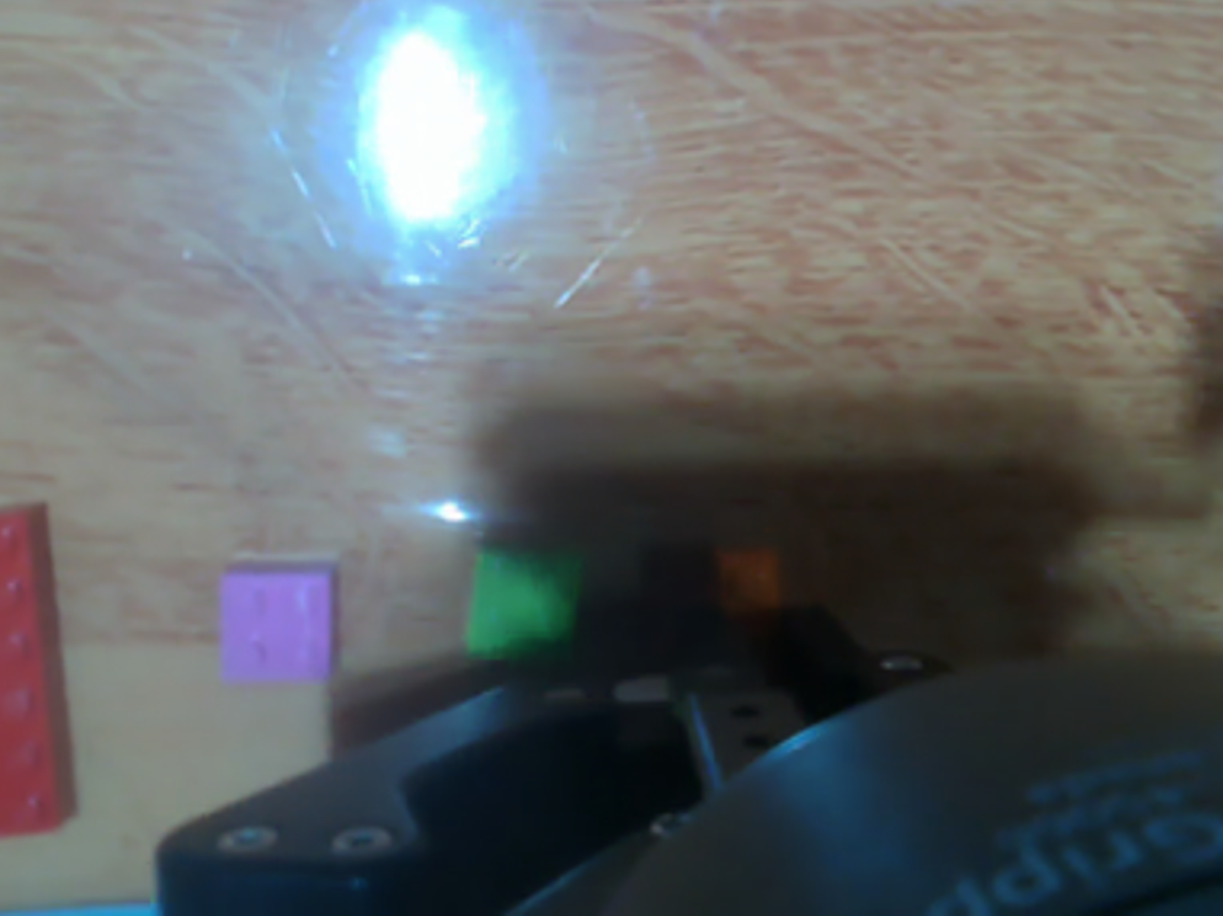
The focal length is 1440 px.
The distance from the camera to the green brick at pixel [526, 581] is 220 mm.
The true width of the green brick at pixel [526, 581] is 16 mm.
To fit around the small pink brick at pixel [270, 597], the fingers should spread 16 mm.
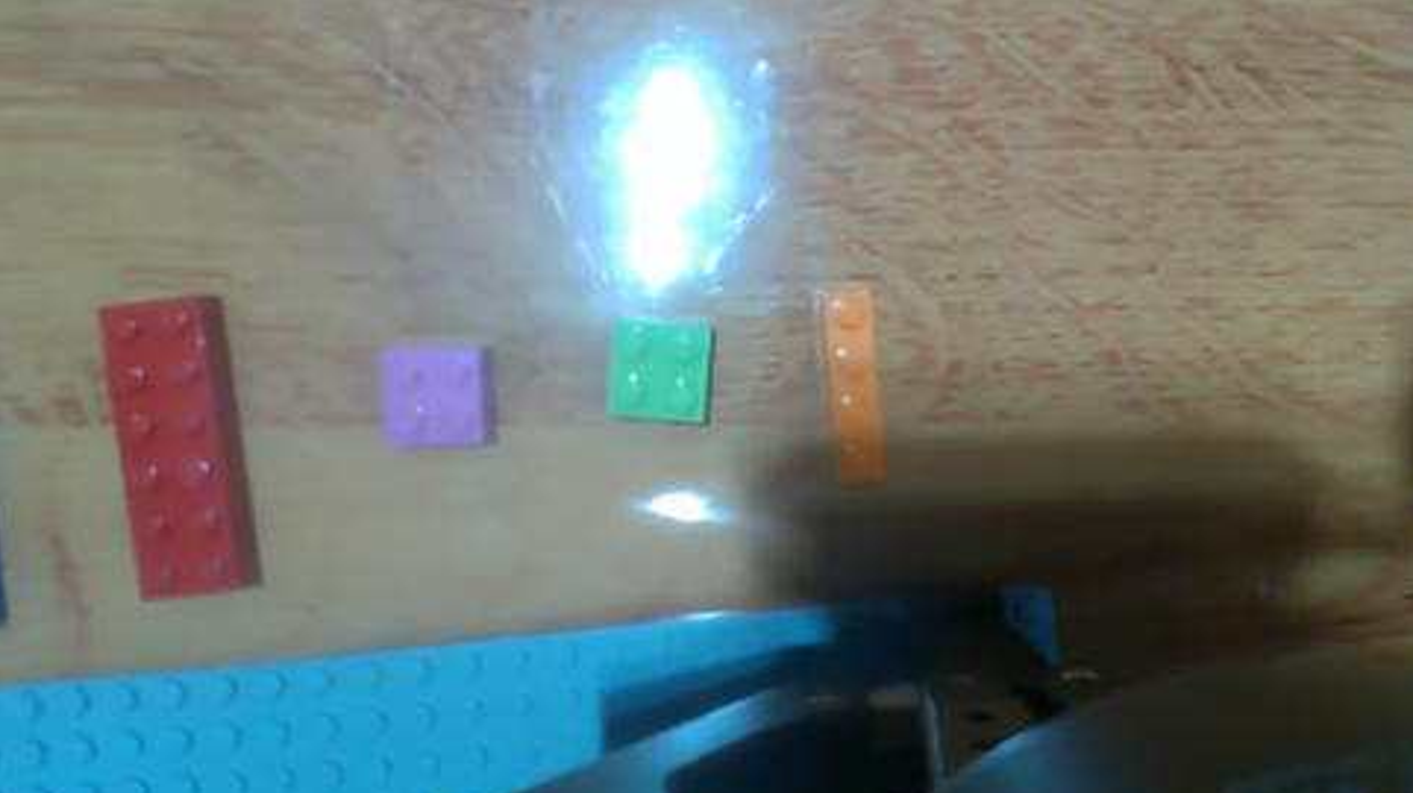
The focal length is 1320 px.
The distance from the camera to the small pink brick at pixel [436, 409] is 216 mm.
